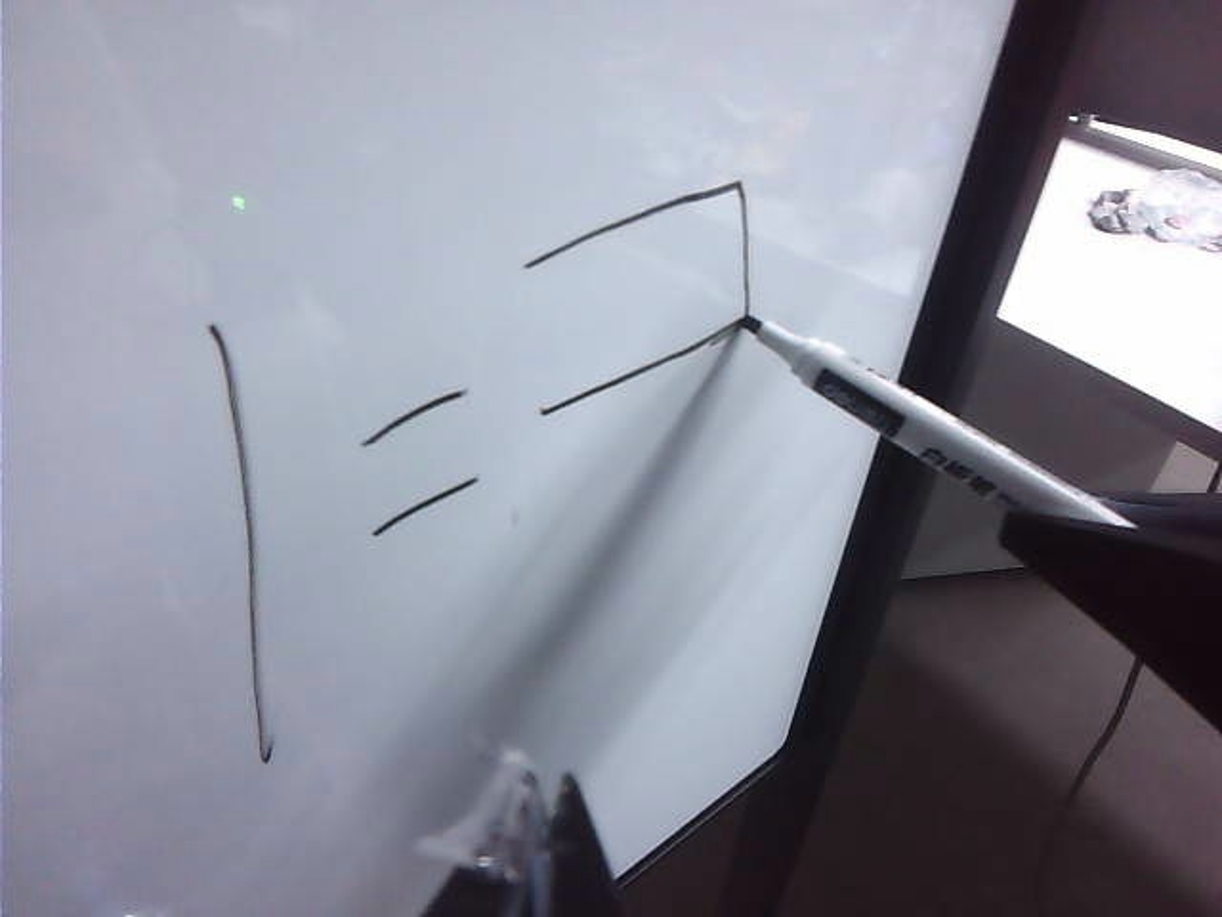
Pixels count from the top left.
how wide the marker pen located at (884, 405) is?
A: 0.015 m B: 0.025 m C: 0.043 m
A
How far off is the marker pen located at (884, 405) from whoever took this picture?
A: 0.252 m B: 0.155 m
A
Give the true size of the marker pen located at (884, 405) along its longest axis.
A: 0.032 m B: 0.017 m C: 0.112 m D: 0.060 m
C
